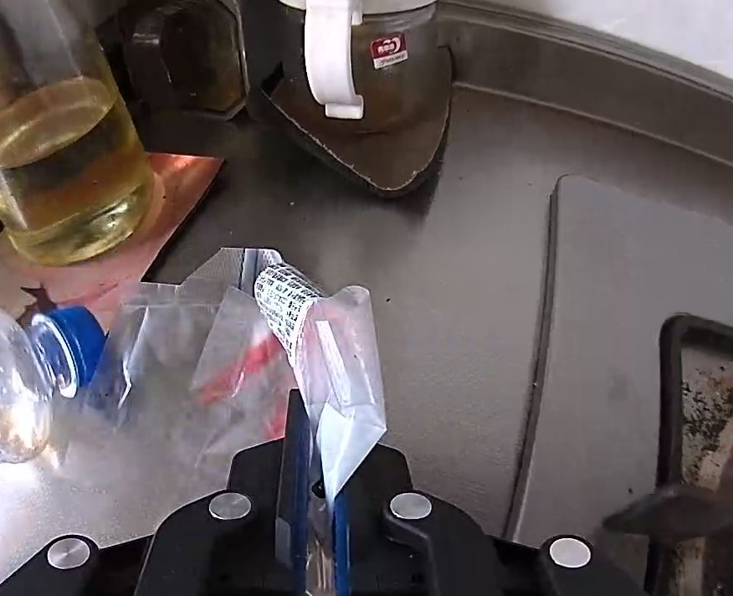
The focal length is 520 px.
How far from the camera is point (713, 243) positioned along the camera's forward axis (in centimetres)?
22.9

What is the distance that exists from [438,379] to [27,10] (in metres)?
0.201

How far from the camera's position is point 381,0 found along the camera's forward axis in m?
0.196

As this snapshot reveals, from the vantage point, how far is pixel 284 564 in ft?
0.228

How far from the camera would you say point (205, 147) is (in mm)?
267

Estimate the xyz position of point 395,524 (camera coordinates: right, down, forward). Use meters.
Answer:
(0.005, 0.036, 0.076)

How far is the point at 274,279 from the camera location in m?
0.132

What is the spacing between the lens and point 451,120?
0.288 m

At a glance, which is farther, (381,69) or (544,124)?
(544,124)

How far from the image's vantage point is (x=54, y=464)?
15.4cm

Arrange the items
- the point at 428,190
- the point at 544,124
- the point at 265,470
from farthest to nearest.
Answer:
1. the point at 544,124
2. the point at 428,190
3. the point at 265,470

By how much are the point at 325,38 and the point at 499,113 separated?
0.148 m

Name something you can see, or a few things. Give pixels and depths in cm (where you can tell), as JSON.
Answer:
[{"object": "steel counter", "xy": [479, 250], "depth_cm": 22.9}, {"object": "crumpled clear plastic bag", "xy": [303, 350]}]

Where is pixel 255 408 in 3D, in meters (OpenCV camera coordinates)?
(-0.032, 0.032, 0.146)

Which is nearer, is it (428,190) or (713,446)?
(713,446)

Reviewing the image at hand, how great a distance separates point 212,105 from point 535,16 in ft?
0.689

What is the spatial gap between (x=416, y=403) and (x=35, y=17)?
19.6 cm

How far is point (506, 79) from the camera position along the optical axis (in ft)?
0.990
